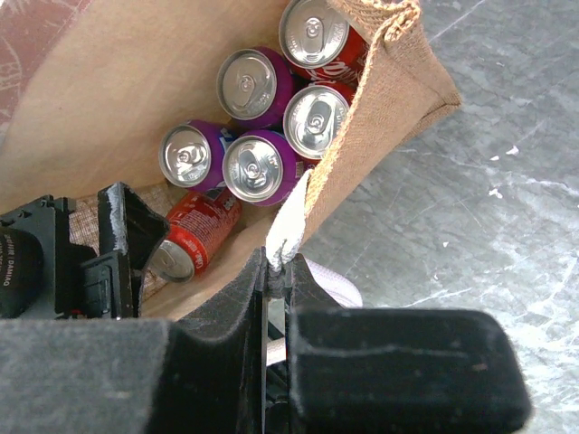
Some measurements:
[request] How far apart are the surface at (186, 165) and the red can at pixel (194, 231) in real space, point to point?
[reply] 6.7 centimeters
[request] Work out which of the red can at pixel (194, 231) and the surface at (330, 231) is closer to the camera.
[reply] The red can at pixel (194, 231)
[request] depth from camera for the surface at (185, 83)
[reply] 30.1 centimeters
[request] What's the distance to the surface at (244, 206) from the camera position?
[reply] 40.7 centimeters
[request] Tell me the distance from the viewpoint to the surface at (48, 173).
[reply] 28.4 centimeters
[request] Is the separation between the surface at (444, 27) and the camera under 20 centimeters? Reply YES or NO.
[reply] NO
